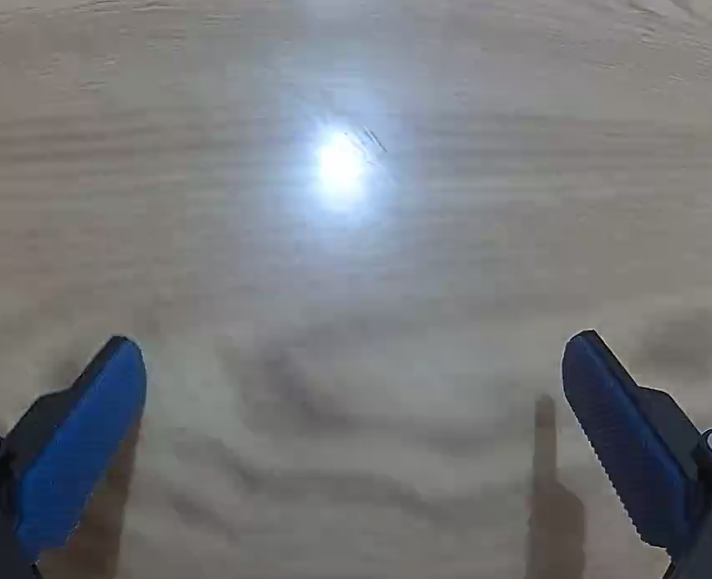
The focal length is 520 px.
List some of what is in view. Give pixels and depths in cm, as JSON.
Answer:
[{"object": "wooden table", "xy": [264, 70], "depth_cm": 15.8}]

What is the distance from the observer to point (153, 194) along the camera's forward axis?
0.459 ft

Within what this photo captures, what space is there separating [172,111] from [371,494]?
5.00 inches

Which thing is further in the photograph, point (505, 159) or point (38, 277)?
point (505, 159)

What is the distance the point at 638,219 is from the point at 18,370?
198 millimetres

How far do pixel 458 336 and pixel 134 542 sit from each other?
10.1 cm

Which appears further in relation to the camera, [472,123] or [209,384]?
[472,123]

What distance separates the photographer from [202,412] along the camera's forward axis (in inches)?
4.86

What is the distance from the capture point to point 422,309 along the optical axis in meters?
0.139

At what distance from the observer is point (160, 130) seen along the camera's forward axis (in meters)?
0.146

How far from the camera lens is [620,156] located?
0.165 m

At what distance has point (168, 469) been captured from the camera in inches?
4.64

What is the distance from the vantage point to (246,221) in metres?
0.141

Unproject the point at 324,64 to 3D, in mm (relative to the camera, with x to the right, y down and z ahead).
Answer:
(-11, -75, 162)

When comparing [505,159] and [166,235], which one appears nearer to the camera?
[166,235]

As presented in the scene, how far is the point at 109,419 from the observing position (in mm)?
100

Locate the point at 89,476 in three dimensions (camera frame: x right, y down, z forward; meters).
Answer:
(-0.052, 0.039, 0.088)

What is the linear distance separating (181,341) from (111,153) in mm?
64
